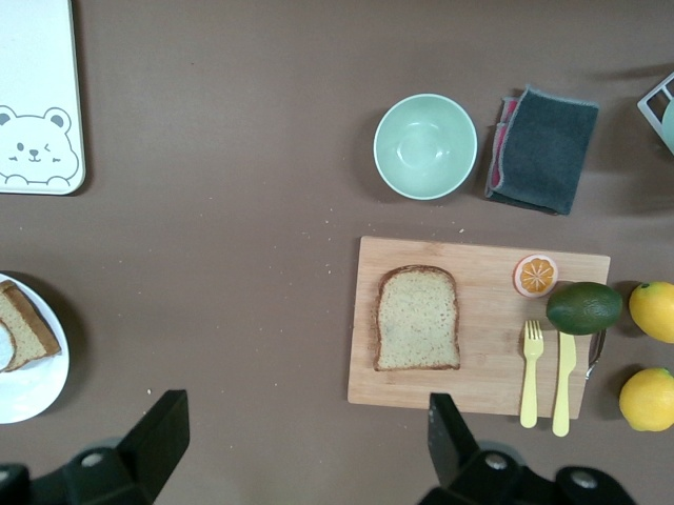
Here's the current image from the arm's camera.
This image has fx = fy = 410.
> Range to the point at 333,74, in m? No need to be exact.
That's 0.51m.
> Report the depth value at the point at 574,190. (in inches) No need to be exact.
It's about 20in away.
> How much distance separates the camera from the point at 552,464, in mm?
It's roughly 598mm from the lens.
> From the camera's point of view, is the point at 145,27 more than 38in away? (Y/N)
N
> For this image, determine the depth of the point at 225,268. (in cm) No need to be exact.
I'd estimate 56cm.
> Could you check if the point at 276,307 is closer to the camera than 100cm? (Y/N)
Y
